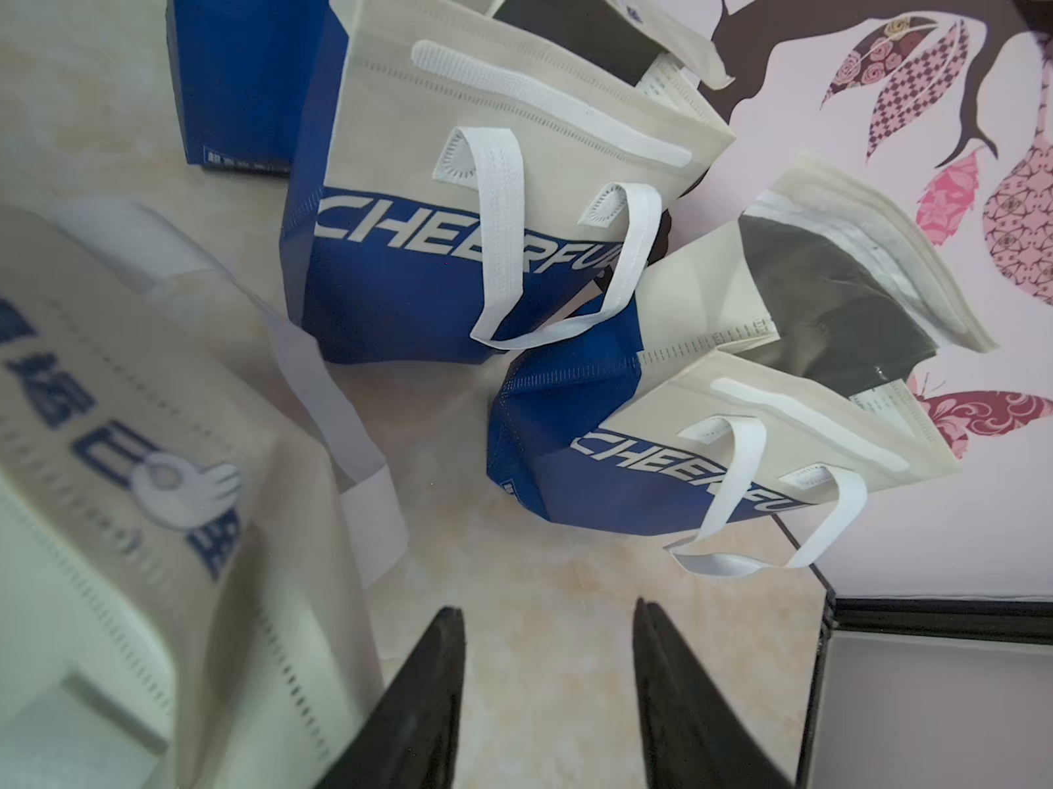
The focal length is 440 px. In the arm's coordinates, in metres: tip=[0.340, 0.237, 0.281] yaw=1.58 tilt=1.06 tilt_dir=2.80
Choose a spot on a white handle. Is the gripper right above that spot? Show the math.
White handle: at (481, 160)
Spot straight below the gripper: (336, 630)
Offset right in the image ≈ -0.019 m, ignoring height (the point only appears right of the landing spot because of the viewpoint)
Offset up in the image ≈ 0.160 m
Image right, in the arm's axes = (cos(yaw), sin(yaw)) = (cos(1.58), sin(1.58)) = (-0.009, 1.000)
Image up, in the arm's axes = (-sin(yaw), cos(yaw)) = (-1.000, -0.009)
Move = offset right × image right + offset up × image up = -0.019 × (-0.009, 1.000) + 0.160 × (-1.000, -0.009) = (-0.160, -0.020) m
Goal = tip + move = (0.340, 0.237) + (-0.160, -0.020) = (0.180, 0.217) m
Length of the move = √((-0.160)² + (-0.020)²) = 0.161 m
Lined up (within 0.02 m)? 0.161 ≥ 0.02, so no
